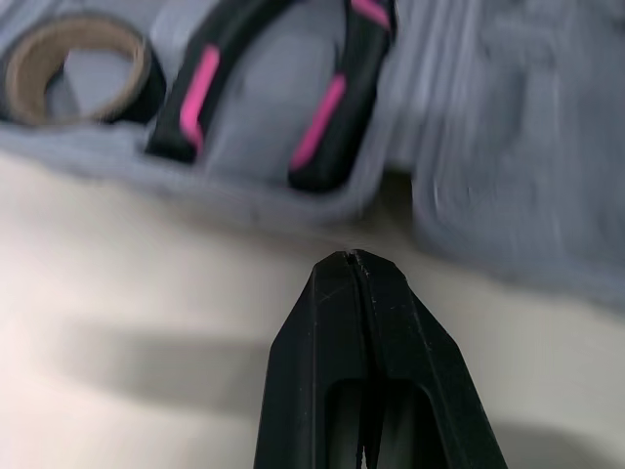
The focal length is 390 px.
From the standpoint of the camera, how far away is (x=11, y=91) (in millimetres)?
114

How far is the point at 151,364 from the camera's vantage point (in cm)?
9.4

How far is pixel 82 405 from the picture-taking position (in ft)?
0.30

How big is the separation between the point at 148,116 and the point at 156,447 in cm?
8.8

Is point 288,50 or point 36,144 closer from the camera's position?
point 36,144

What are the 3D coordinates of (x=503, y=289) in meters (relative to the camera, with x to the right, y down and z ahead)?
(0.049, 0.015, 0.099)

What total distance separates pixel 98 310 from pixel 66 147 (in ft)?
0.15

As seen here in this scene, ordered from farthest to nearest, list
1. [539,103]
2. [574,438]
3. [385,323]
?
[539,103], [574,438], [385,323]

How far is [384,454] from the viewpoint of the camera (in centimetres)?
6.3

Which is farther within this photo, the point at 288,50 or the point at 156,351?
the point at 288,50

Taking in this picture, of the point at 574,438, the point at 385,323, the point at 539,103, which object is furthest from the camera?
the point at 539,103

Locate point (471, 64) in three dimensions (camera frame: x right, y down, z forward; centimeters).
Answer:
(4.7, -5.1, 11.5)

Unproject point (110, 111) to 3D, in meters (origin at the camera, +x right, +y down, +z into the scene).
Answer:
(-0.059, -0.035, 0.110)

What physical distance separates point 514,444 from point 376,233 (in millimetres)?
58

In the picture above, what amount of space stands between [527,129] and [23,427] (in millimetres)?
152

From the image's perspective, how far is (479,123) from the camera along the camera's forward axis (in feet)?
0.36

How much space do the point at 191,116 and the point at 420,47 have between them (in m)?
0.07

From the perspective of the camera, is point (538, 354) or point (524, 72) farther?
point (524, 72)

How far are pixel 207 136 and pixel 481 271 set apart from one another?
85 millimetres

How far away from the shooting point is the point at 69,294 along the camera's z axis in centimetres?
10.1

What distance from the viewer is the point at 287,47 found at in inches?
4.90

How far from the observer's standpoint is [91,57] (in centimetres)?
12.1

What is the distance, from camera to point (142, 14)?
0.421 ft
